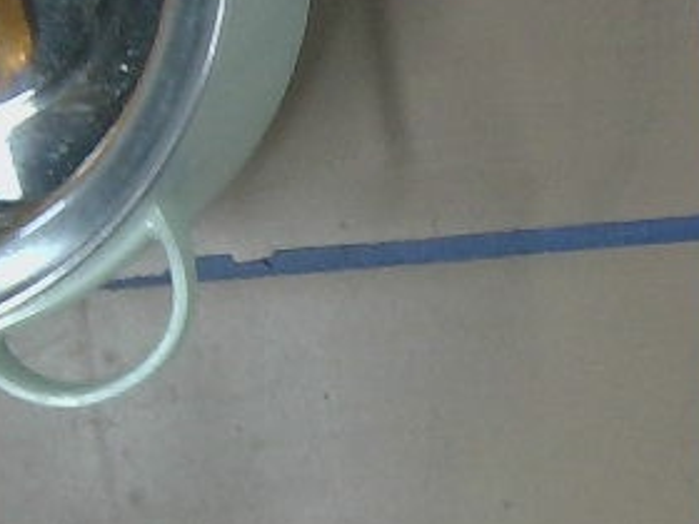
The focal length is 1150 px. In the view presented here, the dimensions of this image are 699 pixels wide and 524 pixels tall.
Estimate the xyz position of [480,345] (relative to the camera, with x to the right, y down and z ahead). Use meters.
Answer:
(0.051, 0.032, 0.448)

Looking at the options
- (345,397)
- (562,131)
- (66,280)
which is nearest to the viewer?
(66,280)

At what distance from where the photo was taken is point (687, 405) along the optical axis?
442mm

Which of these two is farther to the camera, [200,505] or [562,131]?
[200,505]

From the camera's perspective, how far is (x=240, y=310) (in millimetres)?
457

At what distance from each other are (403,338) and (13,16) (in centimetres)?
17.4

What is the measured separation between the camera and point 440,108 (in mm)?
432

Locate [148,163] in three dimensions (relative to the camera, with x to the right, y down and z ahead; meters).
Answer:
(-0.051, -0.025, 0.316)

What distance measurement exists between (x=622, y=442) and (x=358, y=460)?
0.11 metres

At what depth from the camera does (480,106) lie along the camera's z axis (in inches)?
16.94

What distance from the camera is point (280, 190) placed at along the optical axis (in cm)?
44.6

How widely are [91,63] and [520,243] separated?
0.16m

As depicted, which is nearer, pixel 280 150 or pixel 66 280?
pixel 66 280

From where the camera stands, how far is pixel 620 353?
0.44m

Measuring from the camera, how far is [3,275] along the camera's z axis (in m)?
0.33

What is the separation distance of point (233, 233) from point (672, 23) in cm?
18.1

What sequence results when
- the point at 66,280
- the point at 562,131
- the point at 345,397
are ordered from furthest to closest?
1. the point at 345,397
2. the point at 562,131
3. the point at 66,280

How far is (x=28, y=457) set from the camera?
18.92 inches

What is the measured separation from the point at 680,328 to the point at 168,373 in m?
0.20

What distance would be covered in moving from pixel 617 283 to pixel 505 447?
0.08 meters

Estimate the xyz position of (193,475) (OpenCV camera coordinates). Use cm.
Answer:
(-6.2, 8.6, 47.3)

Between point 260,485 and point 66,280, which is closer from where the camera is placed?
point 66,280

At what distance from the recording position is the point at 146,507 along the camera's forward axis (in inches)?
18.85
